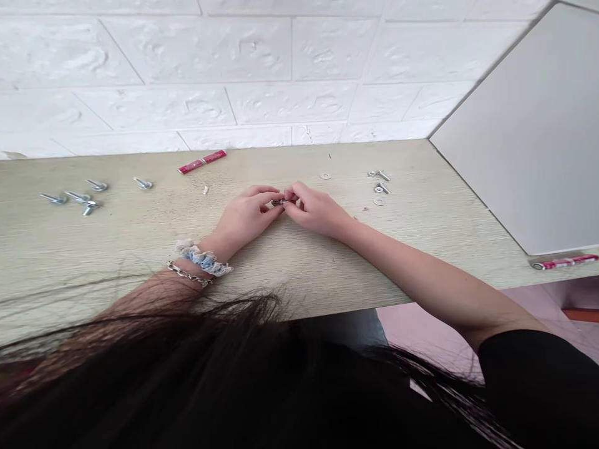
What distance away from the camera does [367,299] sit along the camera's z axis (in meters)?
0.258

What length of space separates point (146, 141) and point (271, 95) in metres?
0.253

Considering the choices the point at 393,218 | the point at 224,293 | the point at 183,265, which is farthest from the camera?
the point at 393,218

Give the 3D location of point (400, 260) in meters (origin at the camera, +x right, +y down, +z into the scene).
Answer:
(0.121, 0.056, 0.235)

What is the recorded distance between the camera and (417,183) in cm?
37.7

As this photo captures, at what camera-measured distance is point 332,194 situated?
34.9cm

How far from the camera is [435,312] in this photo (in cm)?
22.9

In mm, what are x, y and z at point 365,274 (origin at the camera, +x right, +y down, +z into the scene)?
(92, 92, 276)

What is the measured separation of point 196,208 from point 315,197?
0.660 ft

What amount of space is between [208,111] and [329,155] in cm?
23.0

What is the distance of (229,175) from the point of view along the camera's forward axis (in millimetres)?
364

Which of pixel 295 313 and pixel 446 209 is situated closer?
pixel 295 313

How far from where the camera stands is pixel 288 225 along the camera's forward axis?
31.2cm

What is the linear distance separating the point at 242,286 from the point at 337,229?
158mm

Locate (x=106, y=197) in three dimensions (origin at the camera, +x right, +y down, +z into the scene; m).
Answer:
(-0.325, -0.060, 0.334)

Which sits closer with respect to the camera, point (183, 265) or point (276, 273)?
point (183, 265)

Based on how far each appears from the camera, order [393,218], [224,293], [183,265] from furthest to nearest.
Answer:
[393,218], [224,293], [183,265]

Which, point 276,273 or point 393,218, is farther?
point 393,218

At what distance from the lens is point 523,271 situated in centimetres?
29.4

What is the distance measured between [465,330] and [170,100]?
0.549 metres

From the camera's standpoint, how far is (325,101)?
1.067 feet

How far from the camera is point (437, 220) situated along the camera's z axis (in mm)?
333

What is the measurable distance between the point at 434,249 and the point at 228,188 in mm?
360
